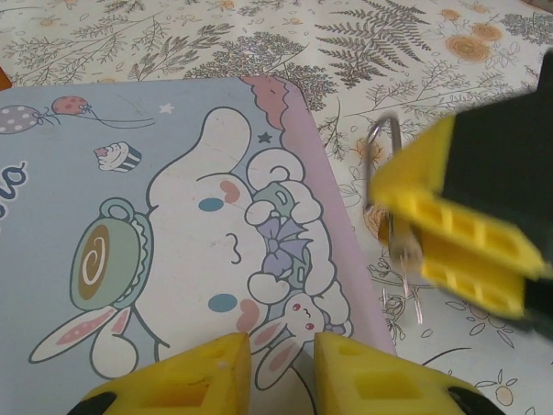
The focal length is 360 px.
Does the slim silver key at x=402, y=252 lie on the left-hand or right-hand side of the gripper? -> right
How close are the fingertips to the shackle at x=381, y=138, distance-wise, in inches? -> 7.8
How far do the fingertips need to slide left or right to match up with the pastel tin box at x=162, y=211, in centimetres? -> left 3.9
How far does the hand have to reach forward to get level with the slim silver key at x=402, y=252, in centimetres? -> 6.6
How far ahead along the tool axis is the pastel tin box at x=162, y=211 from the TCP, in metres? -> 0.039
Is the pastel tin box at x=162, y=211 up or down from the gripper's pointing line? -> up
